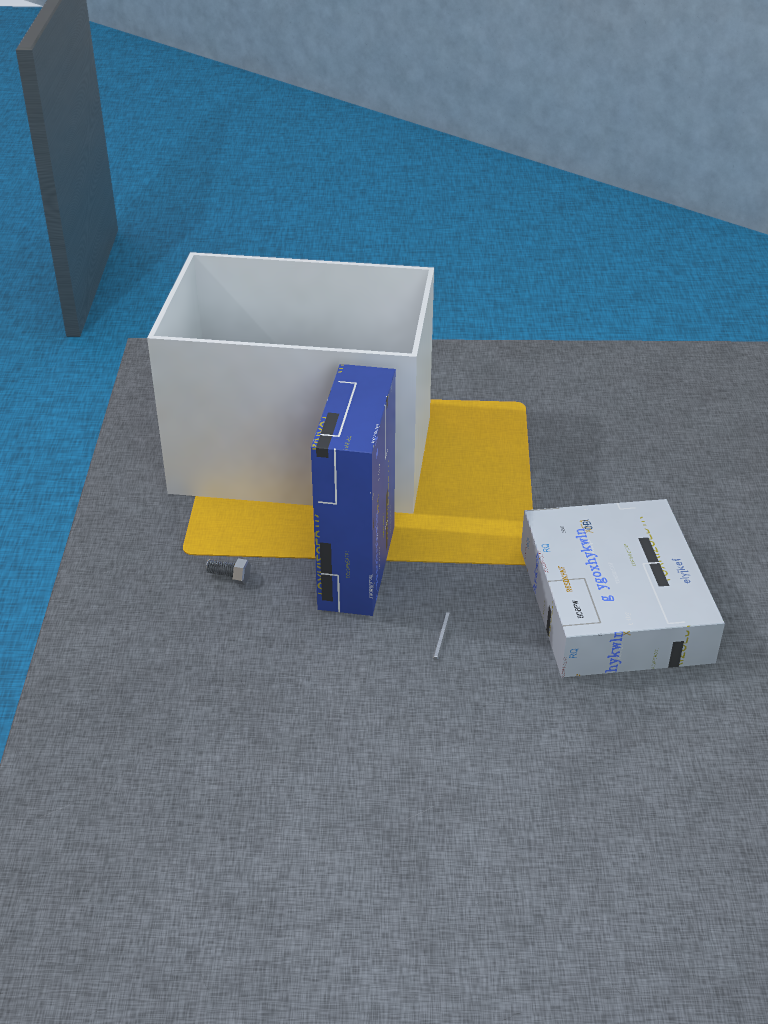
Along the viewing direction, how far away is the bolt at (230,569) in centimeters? 146cm.
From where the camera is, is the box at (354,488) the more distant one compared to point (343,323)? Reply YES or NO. NO.
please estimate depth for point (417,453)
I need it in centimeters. 155cm.
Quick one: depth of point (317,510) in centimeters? 134cm.
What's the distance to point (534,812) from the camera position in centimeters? 122cm.
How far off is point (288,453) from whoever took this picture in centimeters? 153cm.
